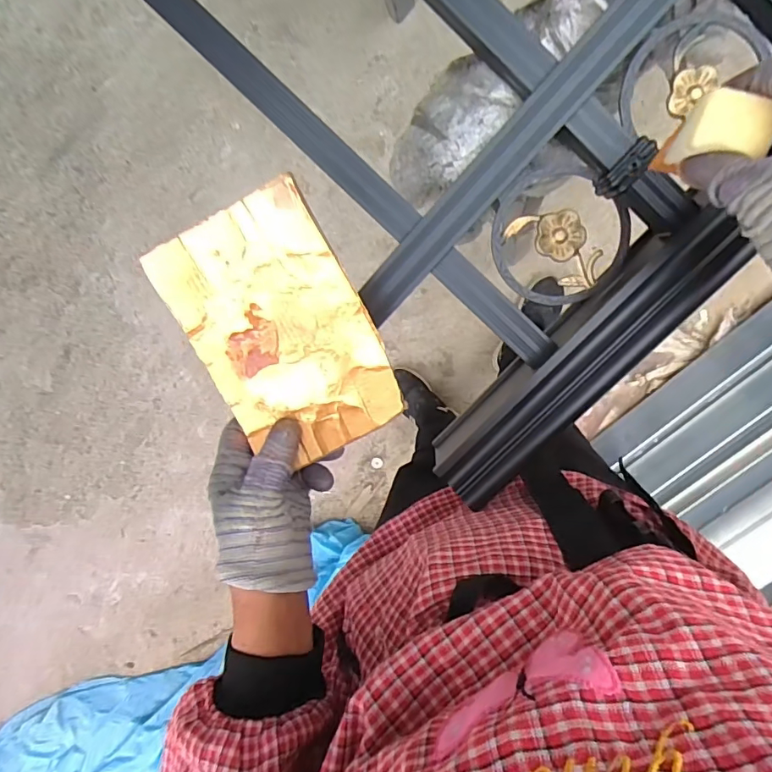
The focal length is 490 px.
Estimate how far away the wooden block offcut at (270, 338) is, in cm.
31.9
